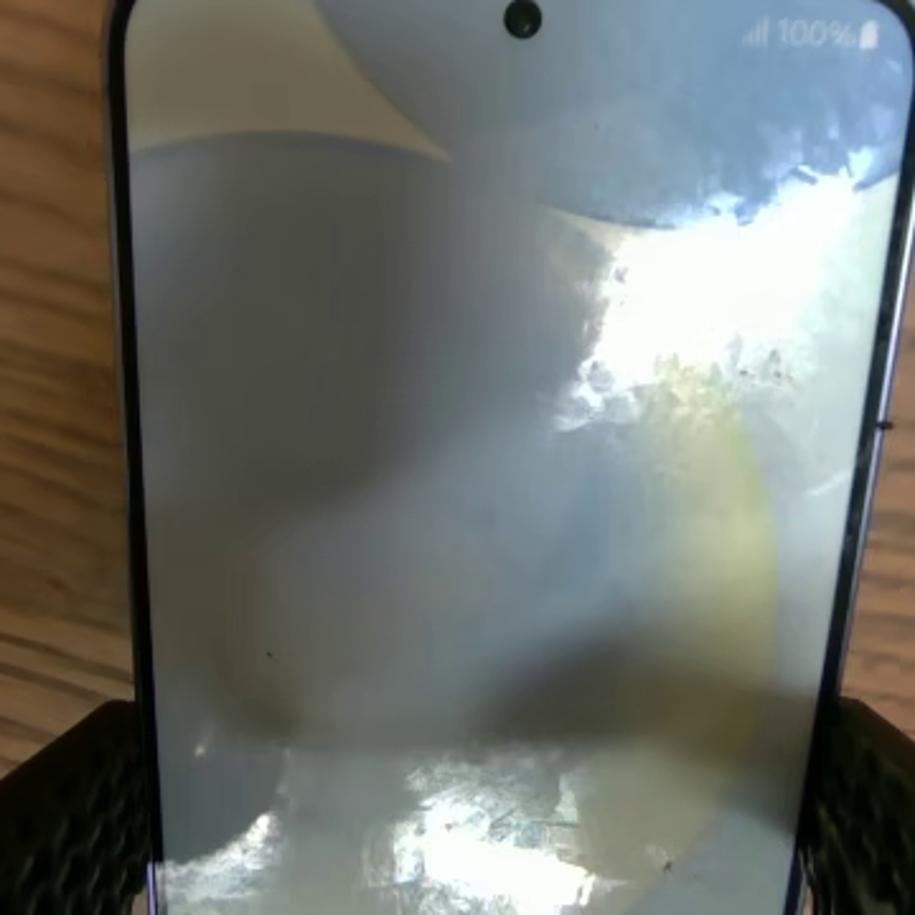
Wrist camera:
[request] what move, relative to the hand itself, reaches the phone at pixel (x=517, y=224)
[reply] right 0.3 inches / up 2.3 inches / forward 0.2 inches
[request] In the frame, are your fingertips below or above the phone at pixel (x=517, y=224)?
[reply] below
